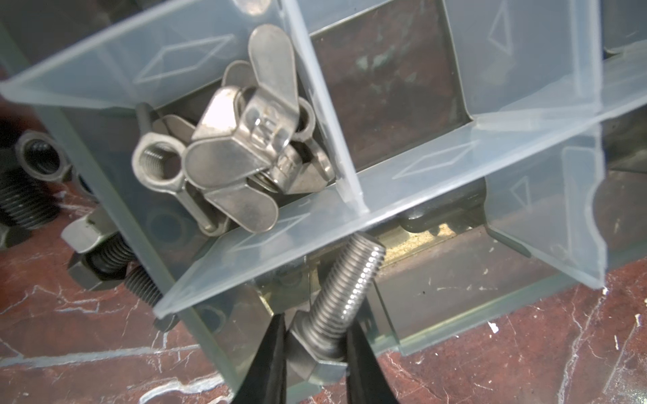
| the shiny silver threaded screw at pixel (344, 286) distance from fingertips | 1 inch |
